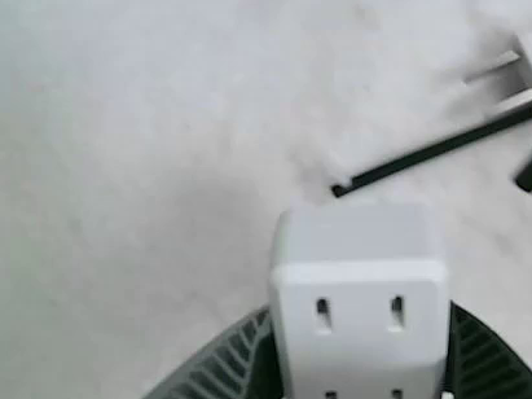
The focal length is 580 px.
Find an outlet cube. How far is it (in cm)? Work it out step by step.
Position in the image: (359, 296)
Opposite edges: (274, 333), (448, 321)
Apparent size = sqrt((448 - 274)^2 + (333 - 321)^2) = 174 px
Real size ≈ 3.1 cm
Distance = focal length * real size / apparent size = 580 * 3.1 / 174 = 10.3 cm
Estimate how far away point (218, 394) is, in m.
0.097
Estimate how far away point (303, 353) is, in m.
0.107
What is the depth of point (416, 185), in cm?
17.6
